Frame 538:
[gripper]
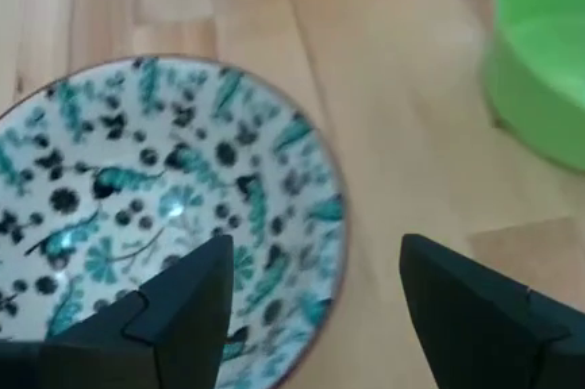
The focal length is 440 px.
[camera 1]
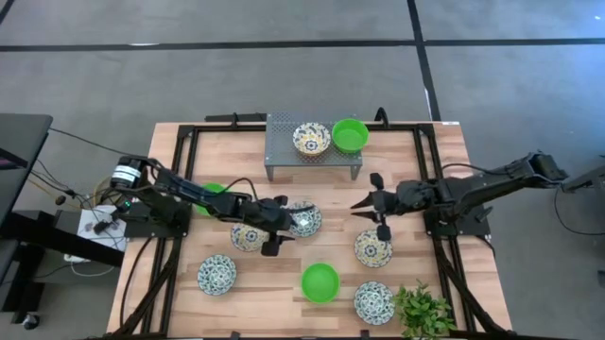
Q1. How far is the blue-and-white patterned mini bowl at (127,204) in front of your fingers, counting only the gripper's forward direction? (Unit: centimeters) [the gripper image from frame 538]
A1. 6.0 centimeters.

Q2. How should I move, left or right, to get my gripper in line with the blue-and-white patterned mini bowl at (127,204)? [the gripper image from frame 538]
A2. Left.

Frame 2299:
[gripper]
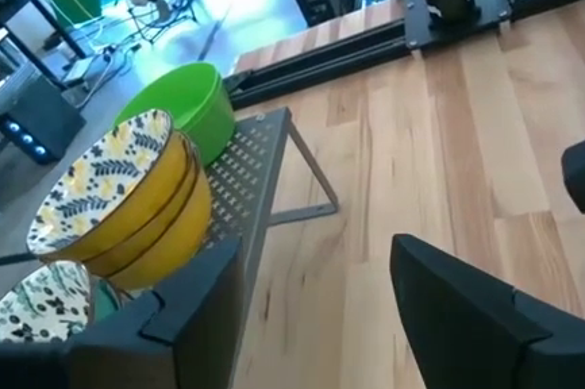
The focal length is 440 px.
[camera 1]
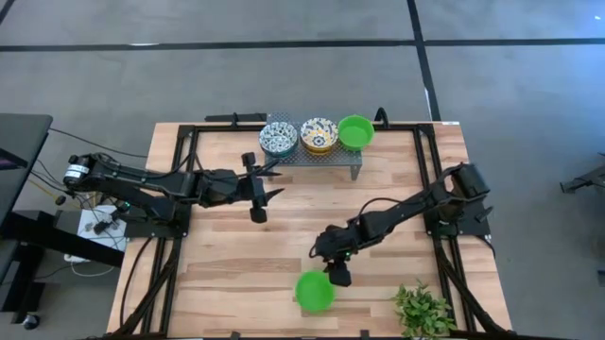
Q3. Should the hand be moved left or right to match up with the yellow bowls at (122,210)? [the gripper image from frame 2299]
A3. Left.

